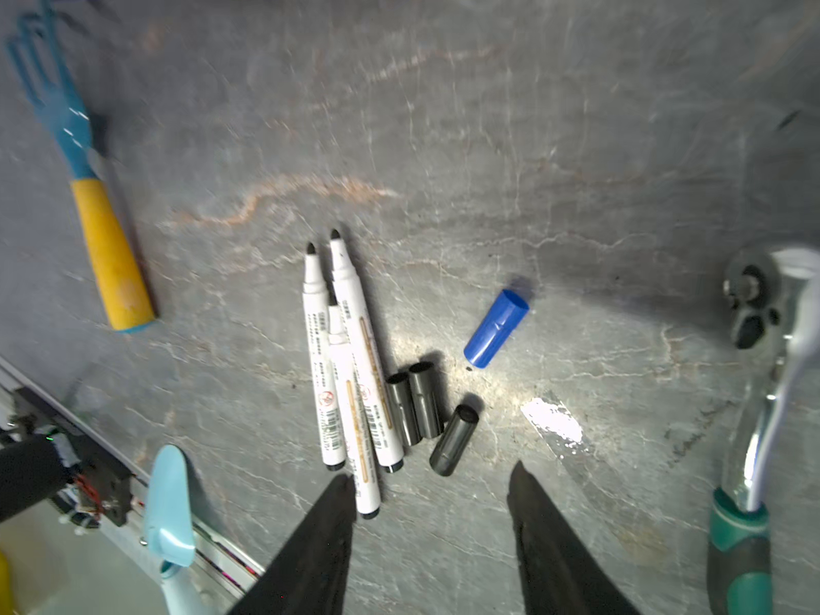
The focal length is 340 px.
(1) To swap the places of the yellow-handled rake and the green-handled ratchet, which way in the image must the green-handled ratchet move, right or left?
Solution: Left.
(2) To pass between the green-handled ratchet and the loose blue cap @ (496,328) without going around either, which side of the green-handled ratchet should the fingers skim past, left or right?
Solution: Left.
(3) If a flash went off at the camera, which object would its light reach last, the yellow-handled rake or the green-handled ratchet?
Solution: The yellow-handled rake.
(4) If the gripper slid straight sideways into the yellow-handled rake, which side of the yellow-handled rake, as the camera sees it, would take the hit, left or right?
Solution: Right.
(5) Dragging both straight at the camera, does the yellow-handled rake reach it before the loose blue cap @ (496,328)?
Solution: No.
